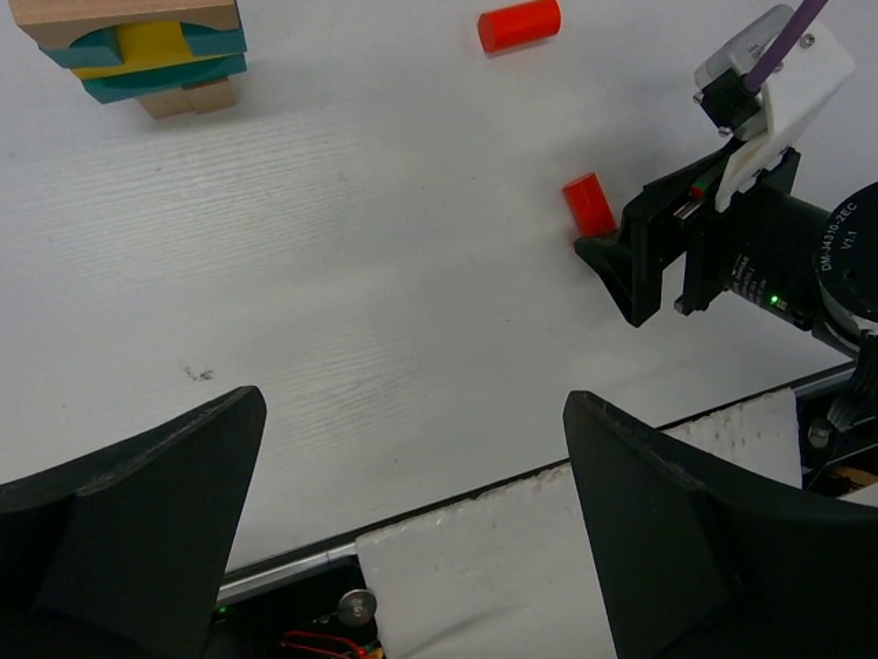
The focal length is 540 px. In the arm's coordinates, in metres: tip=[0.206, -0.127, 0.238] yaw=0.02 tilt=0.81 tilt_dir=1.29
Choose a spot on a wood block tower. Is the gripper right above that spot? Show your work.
Wood block tower: at (143, 55)
Spot straight below the gripper: (328, 326)
Gap right in the image ≈ -0.088 m
Gap up in the image ≈ 0.132 m
Image right, in the arm's axes = (cos(yaw), sin(yaw)) = (cos(0.02), sin(0.02)) = (1.000, 0.020)
Image up, in the arm's axes = (-sin(yaw), cos(yaw)) = (-0.020, 1.000)
Move = gap right * image right + gap up * image up = -0.088 * (1.000, 0.020) + 0.132 * (-0.020, 1.000) = (-0.091, 0.130) m
Goal = tip + move = (0.206, -0.127) + (-0.091, 0.130) = (0.115, 0.003) m
Distance to move = sqrt((-0.091)^2 + 0.130^2) = 0.159 m
Lined up (within 0.02 m)? 0.159 >= 0.02, so no
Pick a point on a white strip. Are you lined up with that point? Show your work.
White strip: at (550, 549)
Spot straight below the gripper: (328, 326)
Gap right in the image ≈ 0.175 m
Gap up in the image ≈ -0.189 m
Image right, in the arm's axes = (cos(yaw), sin(yaw)) = (cos(0.02), sin(0.02)) = (1.000, 0.020)
Image up, in the arm's axes = (-sin(yaw), cos(yaw)) = (-0.020, 1.000)
Move = gap right * image right + gap up * image up = 0.175 * (1.000, 0.020) + (-0.189) * (-0.020, 1.000) = (0.179, -0.185) m
Goal = tip + move = (0.206, -0.127) + (0.179, -0.185) = (0.385, -0.312) m
Distance to move = sqrt(0.179^2 + (-0.185)^2) = 0.257 m
Lined up (within 0.02 m)? 0.257 >= 0.02, so no
